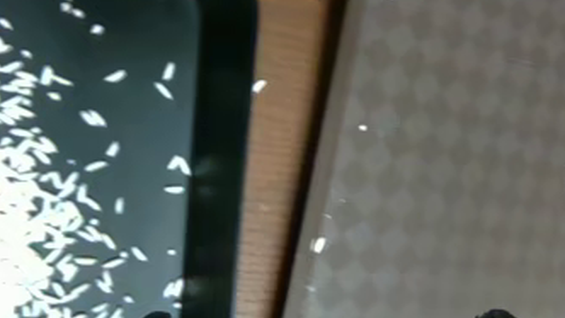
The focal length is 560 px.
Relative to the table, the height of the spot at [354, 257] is 0 mm.
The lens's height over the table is 209 mm.
